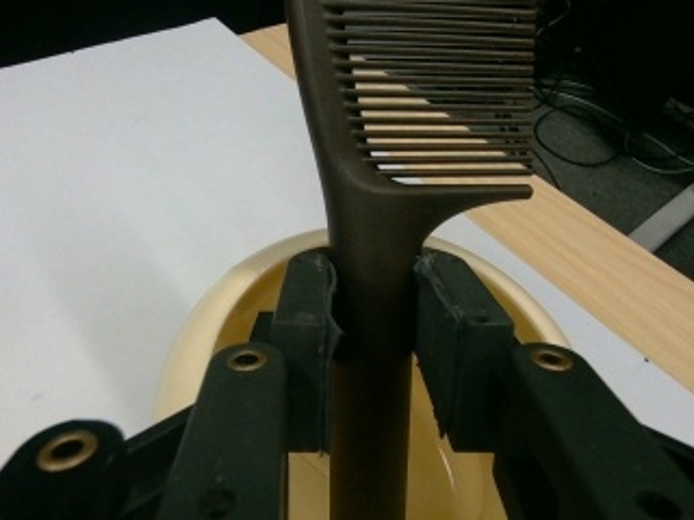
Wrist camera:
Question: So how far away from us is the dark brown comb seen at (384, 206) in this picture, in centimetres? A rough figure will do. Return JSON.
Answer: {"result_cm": 9}

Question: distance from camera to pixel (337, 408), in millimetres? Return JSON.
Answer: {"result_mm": 98}

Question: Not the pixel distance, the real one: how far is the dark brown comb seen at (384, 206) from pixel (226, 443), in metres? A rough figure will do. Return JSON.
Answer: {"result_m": 0.05}

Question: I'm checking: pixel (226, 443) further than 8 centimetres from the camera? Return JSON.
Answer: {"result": false}

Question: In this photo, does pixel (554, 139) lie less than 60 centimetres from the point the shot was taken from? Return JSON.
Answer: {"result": false}

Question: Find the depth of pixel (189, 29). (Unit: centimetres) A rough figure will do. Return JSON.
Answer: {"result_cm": 38}

